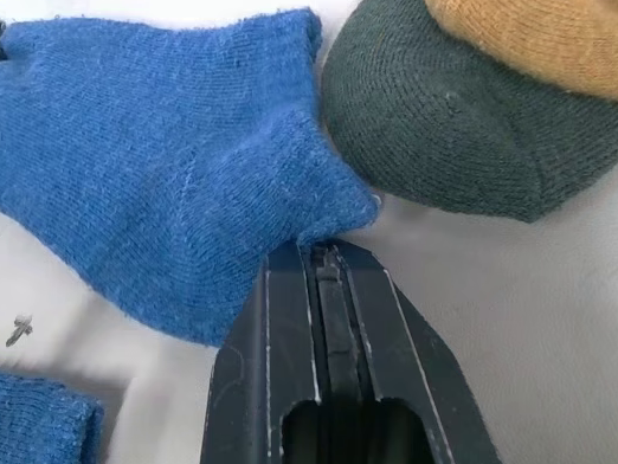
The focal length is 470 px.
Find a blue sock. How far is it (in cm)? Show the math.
Pixel: (161, 156)
Edge pixels: (76, 270), (273, 15)
Span in the image = sqrt((273 - 76)^2 + (270 - 15)^2) = 322 px
Real span: about 8.0 cm
Depth = focal length * real span / span in the image = 470 * 8.0 / 322 = 11.7 cm
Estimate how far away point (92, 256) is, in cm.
11.0
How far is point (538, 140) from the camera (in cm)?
8.7
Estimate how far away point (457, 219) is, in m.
0.10
